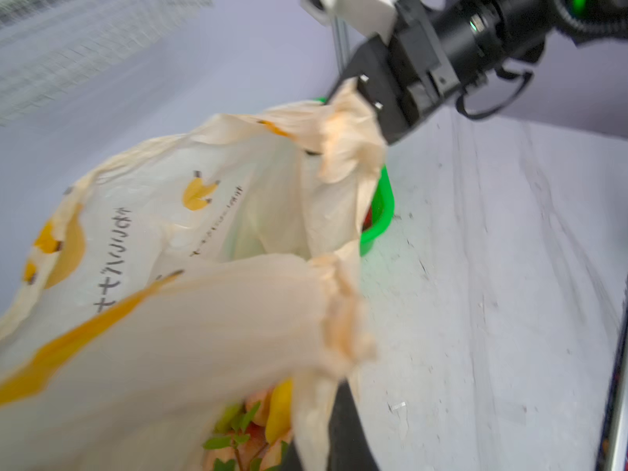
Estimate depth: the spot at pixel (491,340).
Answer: 332 millimeters
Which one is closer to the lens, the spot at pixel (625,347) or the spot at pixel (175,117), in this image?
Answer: The spot at pixel (625,347)
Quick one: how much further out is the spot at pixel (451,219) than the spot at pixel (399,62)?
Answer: 278 millimeters
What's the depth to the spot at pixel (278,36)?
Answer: 622 millimeters
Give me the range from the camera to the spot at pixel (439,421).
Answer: 302 millimeters
